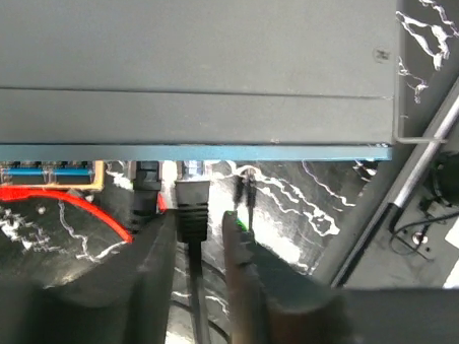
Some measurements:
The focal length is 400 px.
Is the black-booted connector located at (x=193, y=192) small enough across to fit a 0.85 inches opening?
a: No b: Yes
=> b: Yes
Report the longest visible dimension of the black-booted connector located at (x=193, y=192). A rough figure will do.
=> 1 inch
